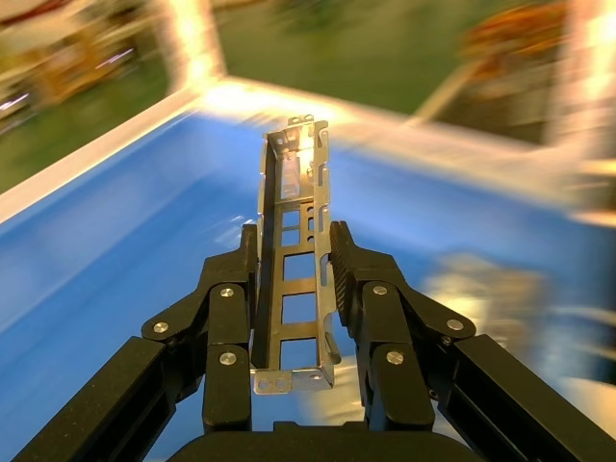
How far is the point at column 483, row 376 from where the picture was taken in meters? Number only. 0.09
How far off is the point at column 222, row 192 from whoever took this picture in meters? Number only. 0.43
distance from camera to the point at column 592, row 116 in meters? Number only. 0.37
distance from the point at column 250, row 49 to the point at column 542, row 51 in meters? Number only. 3.29
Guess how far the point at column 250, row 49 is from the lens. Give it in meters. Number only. 4.00
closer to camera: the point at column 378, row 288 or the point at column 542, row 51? point at column 378, row 288
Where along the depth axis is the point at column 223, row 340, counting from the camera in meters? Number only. 0.10
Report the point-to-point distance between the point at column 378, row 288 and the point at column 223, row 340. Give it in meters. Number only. 0.05
